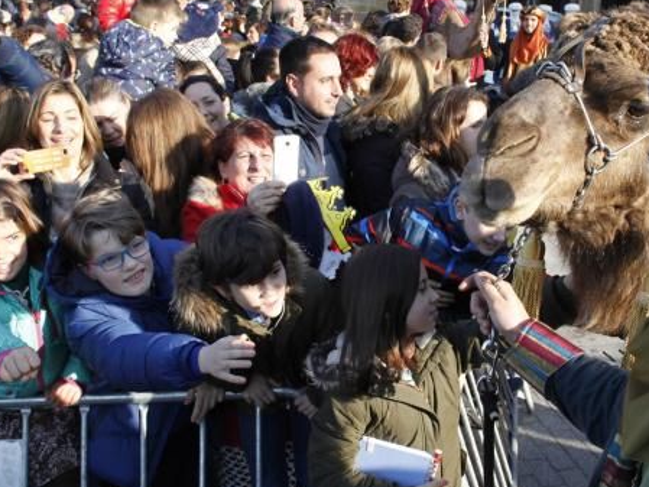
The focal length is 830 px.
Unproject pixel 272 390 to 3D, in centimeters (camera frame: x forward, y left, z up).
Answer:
(277, 17, -48)

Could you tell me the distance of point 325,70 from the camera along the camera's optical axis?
13.4ft

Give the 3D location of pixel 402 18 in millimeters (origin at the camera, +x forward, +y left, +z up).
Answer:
(8600, -836, 2390)

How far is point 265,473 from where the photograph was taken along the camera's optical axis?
2.94 m

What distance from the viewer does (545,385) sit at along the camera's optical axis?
1.96 meters

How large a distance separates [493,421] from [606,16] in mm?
1641

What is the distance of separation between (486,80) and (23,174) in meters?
5.41

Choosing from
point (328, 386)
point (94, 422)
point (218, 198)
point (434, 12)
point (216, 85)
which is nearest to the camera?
point (328, 386)

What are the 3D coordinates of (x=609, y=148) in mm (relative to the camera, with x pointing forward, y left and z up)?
(2584, -917, 307)

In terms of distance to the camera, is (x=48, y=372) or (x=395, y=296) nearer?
(x=395, y=296)

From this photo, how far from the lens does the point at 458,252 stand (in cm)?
248

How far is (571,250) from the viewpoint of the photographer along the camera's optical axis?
2.76 metres

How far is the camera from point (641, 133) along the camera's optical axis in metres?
2.60

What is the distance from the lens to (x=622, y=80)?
2.57 m

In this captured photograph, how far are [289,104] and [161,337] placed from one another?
1824mm

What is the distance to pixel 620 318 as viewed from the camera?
2836 mm

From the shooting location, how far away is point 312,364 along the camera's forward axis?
8.54ft

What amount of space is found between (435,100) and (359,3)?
23.7 meters

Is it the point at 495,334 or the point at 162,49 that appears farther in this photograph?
the point at 162,49

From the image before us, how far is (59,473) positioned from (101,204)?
94 centimetres

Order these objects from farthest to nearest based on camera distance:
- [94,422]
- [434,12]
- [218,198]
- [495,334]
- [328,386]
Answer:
1. [434,12]
2. [218,198]
3. [94,422]
4. [328,386]
5. [495,334]

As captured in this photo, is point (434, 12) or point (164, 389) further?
point (434, 12)

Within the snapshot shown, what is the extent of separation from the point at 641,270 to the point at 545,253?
325 mm
